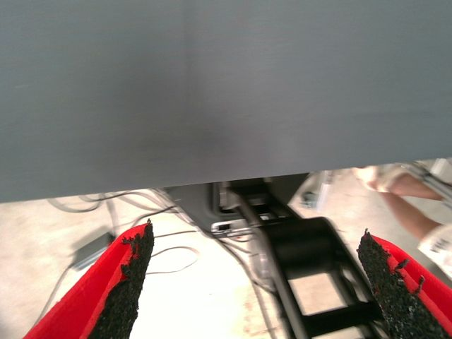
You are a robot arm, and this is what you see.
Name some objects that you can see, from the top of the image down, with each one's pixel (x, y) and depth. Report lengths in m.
- gray flat panel: [99, 95], 0.198 m
- black power adapter: [110, 237], 1.363 m
- black metal frame: [293, 246], 0.561 m

